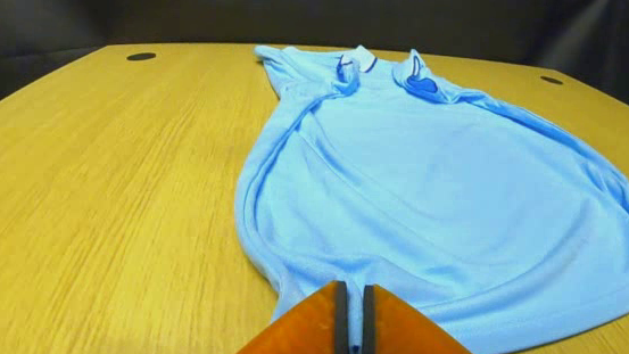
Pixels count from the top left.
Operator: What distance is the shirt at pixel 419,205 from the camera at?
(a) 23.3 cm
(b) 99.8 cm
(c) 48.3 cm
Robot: a
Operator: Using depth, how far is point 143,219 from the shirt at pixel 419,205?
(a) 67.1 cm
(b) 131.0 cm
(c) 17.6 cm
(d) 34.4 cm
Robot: c
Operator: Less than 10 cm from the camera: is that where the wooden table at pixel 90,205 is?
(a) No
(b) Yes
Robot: a
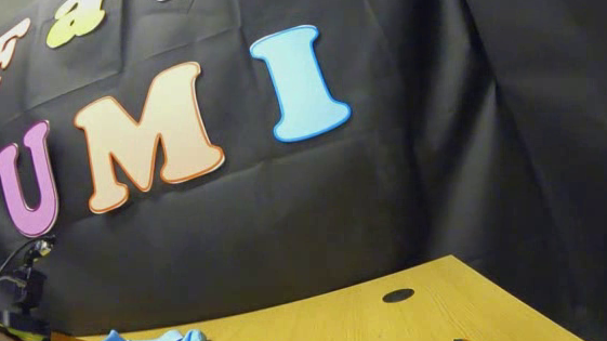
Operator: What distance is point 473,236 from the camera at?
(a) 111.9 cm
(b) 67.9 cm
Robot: b
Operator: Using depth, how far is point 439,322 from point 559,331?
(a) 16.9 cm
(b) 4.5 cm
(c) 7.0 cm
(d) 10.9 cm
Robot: a
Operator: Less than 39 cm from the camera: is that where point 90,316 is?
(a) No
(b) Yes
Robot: a
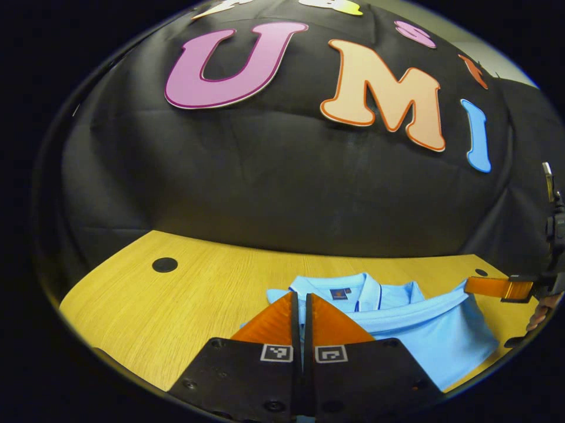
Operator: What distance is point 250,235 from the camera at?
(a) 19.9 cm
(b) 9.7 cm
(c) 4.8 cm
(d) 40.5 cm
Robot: d
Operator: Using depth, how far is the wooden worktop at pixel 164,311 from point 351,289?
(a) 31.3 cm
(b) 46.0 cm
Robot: a
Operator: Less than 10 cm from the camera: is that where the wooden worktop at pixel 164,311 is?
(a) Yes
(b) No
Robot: b
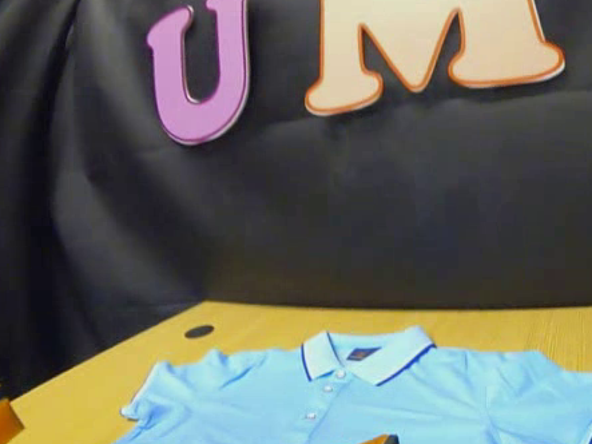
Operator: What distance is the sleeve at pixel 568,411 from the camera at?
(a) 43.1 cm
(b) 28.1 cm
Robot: b
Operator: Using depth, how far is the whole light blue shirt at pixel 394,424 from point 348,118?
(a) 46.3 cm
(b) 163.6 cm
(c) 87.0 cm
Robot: a
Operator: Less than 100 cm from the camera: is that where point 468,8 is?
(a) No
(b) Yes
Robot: b
